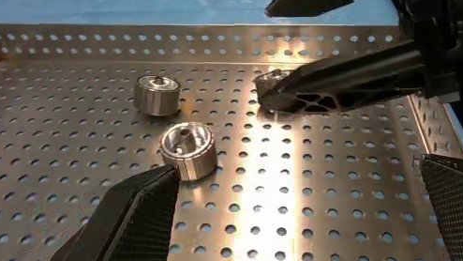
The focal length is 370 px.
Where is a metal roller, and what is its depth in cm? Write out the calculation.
Position in the image: (187, 148)
Opposite edges: (183, 123), (193, 179)
Size in the image = √((193 - 183)² + (179 - 123)²) = 57 px
True size ≈ 3.8 cm
Distance from the camera = focal length · true size / size in the image = 370 · 3.8 / 57 = 24.7 cm
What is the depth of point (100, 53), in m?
0.350
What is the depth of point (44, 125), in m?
0.290
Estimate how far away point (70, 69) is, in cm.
34.8
